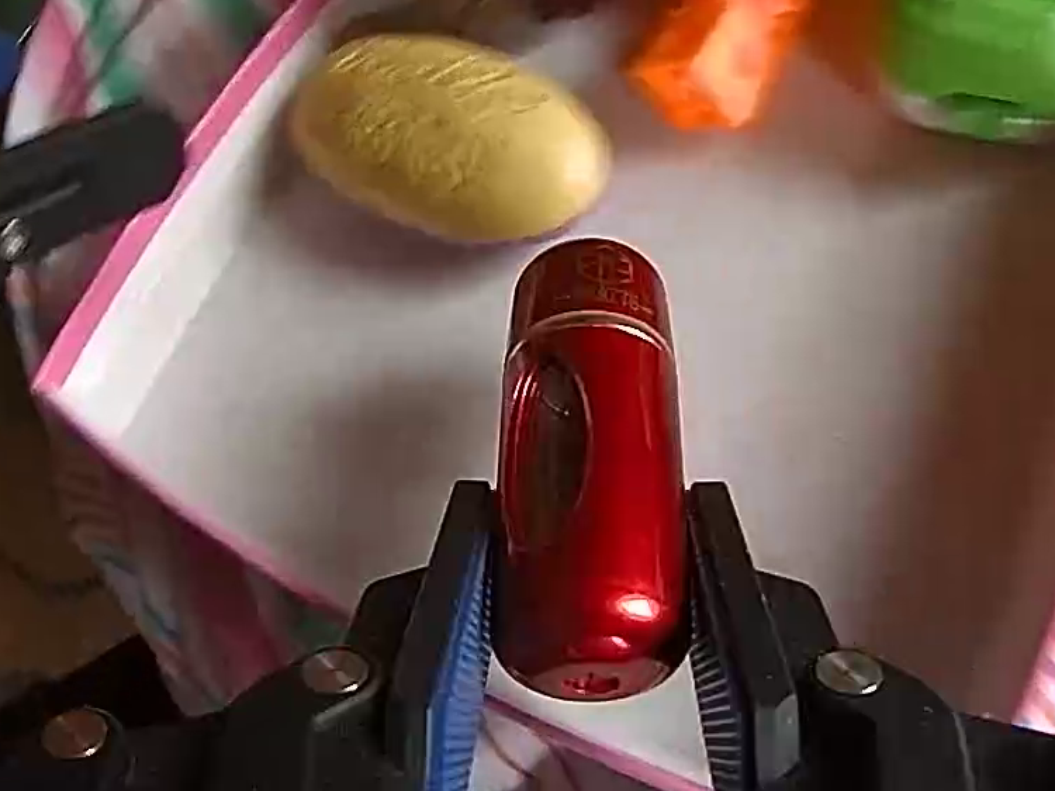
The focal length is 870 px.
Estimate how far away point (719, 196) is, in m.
0.178
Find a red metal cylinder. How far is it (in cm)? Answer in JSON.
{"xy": [587, 463], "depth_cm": 10.8}
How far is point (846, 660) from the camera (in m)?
0.079
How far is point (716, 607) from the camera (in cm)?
9.1
